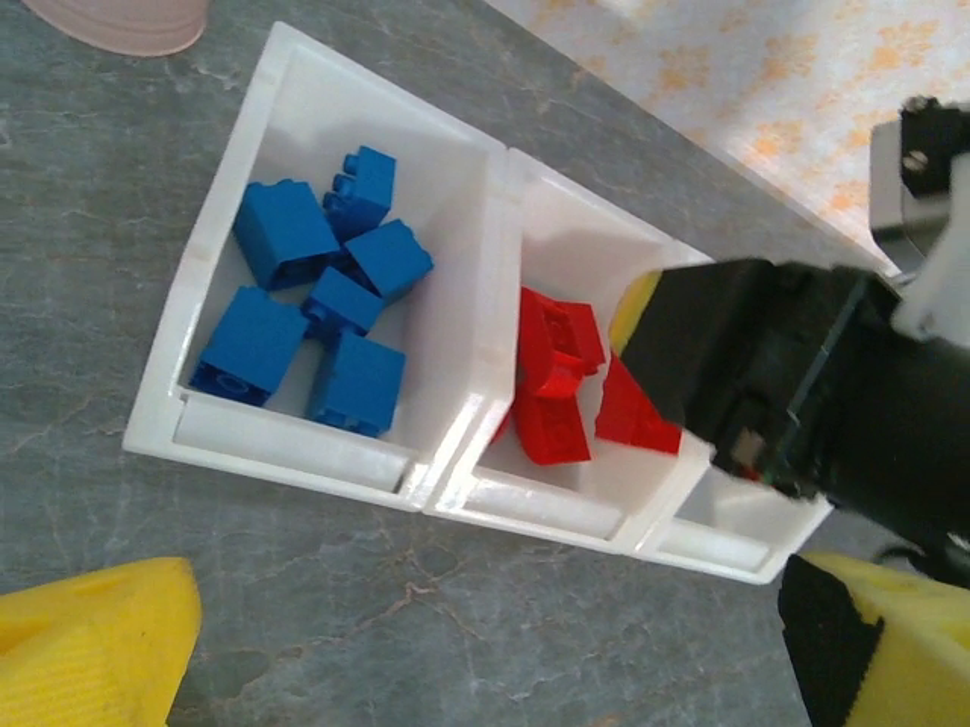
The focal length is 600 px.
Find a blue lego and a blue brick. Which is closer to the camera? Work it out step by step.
Blue lego: pixel (244, 362), depth ≈ 23.8 cm
Blue brick: pixel (358, 203), depth ≈ 28.3 cm
Comparison: 23.8 < 28.3
Closer to the camera: blue lego
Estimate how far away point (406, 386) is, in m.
0.29
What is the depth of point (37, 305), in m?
0.24
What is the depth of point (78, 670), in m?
0.07
